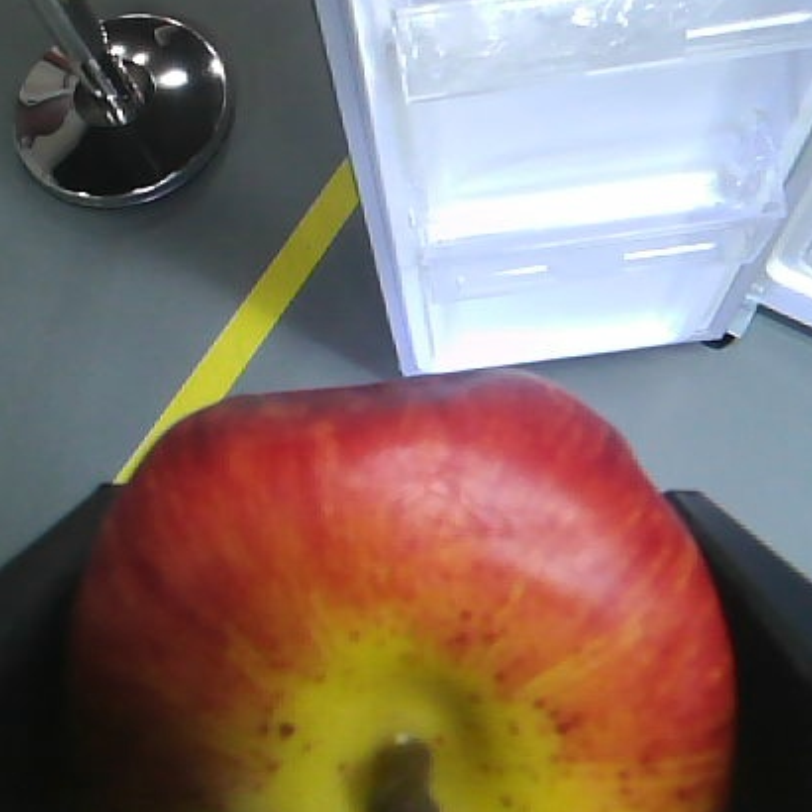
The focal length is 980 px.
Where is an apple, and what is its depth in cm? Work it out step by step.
Pixel: (414, 597)
Edge pixels: (78, 596), (715, 596)
Size in pixels = 715 − 78 = 637 px
Actual size ≈ 6.2 cm
Distance = focal length × actual size / size in pixels = 980 × 6.2 / 637 = 9.5 cm
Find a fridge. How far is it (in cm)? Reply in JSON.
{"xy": [656, 105], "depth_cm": 70.5}
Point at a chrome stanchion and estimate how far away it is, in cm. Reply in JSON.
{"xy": [123, 107], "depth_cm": 132.9}
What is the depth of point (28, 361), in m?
1.25
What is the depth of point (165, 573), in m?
0.09
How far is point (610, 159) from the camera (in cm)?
76.5
